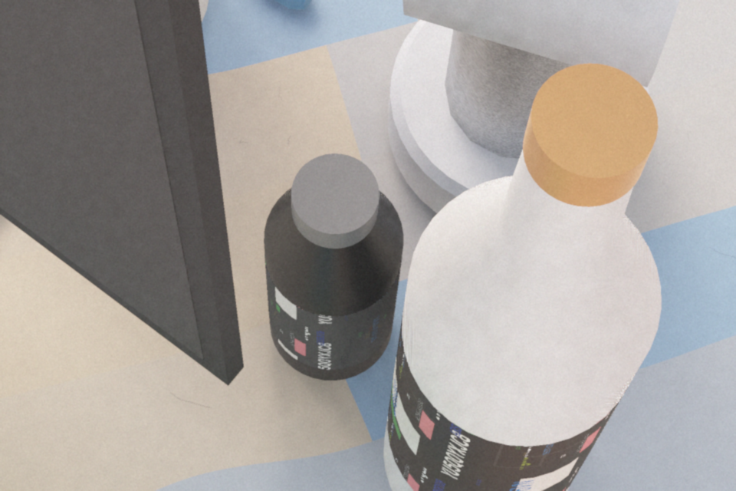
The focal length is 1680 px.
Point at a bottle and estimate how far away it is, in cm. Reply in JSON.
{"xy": [529, 302], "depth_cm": 45.7}
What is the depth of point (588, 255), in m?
0.437
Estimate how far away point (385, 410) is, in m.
0.680
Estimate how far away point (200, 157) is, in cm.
38.2
